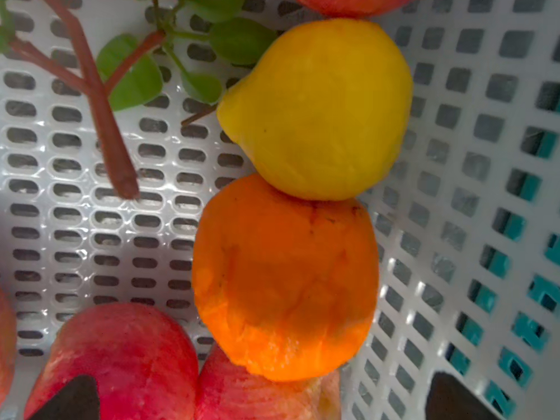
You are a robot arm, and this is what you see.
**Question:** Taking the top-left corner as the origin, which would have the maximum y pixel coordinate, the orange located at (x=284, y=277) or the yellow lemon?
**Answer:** the orange

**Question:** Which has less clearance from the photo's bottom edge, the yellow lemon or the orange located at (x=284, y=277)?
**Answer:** the orange

